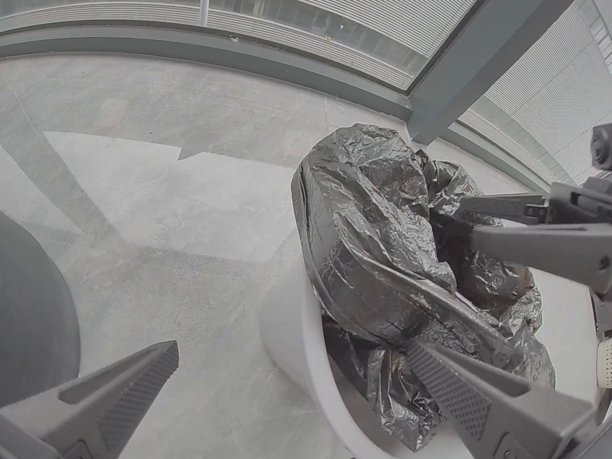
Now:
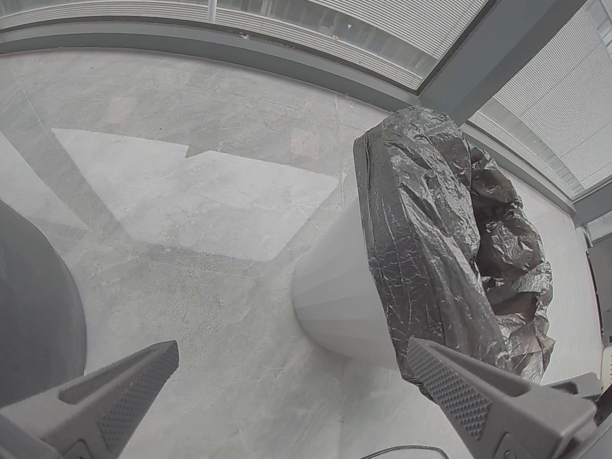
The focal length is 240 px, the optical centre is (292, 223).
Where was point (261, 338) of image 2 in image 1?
[252, 339]
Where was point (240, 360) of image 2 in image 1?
[231, 361]
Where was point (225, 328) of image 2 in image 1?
[216, 330]
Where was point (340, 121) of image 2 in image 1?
[329, 122]
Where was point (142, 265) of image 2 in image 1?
[134, 268]
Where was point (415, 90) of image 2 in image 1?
[405, 91]
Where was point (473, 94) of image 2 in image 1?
[462, 94]
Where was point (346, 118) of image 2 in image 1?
[336, 120]
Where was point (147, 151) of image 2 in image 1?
[138, 154]
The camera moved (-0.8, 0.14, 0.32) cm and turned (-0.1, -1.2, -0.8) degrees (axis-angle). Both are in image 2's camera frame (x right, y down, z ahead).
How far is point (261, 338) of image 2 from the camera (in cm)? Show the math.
In image 1: (252, 339)
Lens distortion: too large to triangulate
Depth by eye ≈ 29.0 cm
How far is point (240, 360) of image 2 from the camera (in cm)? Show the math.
In image 1: (231, 361)
Lens distortion: too large to triangulate
Depth by eye ≈ 26.9 cm
